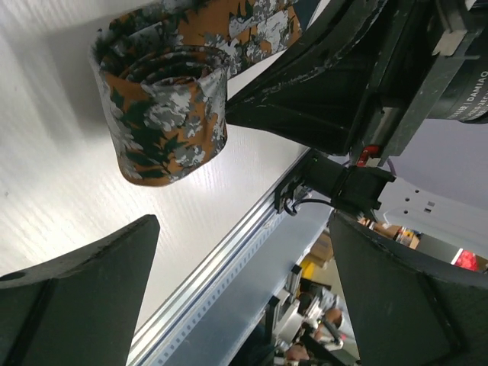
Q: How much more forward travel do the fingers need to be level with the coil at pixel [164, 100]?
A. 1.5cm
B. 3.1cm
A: B
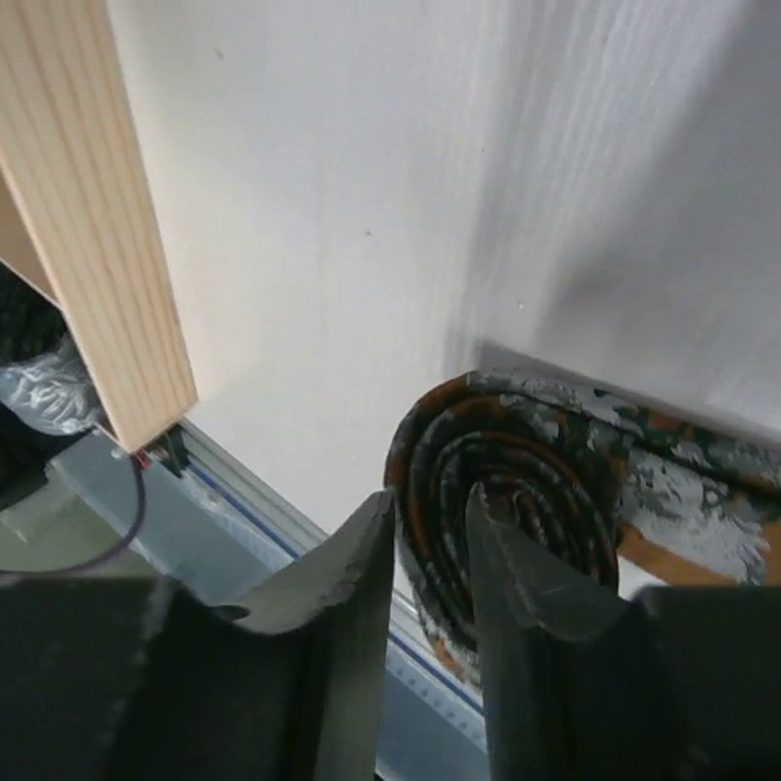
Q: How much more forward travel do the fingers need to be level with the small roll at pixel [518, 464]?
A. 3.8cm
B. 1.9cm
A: B
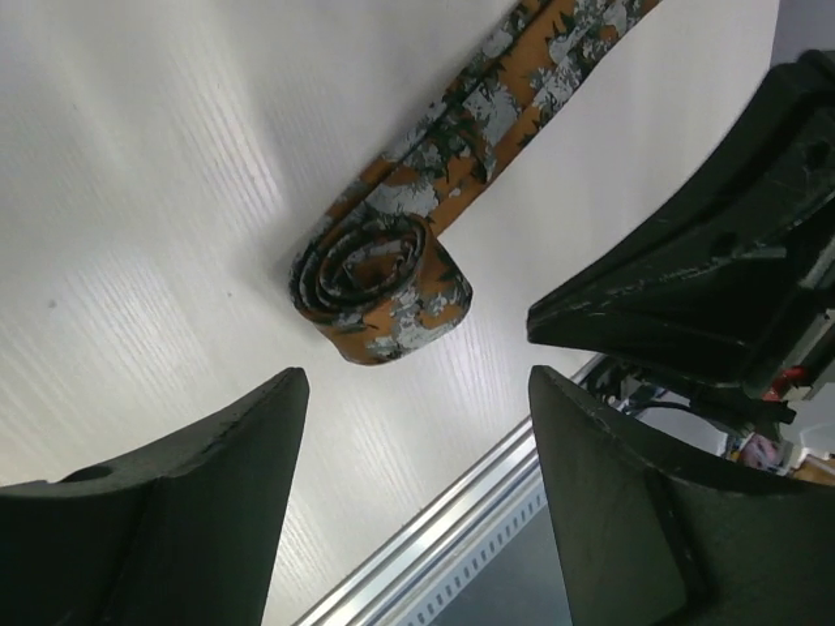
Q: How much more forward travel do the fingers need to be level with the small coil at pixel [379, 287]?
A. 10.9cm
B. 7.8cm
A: B
